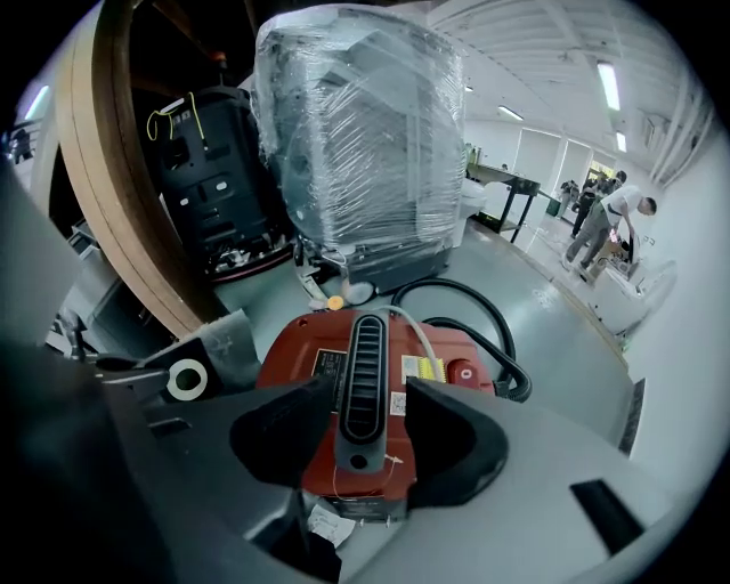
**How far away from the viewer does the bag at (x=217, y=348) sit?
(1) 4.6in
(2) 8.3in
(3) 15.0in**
(2) 8.3in

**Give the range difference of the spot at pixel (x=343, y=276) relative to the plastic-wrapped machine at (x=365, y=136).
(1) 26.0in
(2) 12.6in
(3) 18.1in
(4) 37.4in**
(2) 12.6in

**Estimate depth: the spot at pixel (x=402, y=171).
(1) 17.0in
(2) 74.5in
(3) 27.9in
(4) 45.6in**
(1) 17.0in

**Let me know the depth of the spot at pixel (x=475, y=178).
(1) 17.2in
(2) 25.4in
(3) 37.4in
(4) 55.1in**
(4) 55.1in

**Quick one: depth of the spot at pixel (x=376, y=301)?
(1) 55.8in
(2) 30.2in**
(2) 30.2in

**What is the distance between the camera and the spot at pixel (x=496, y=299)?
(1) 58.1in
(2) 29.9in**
(2) 29.9in

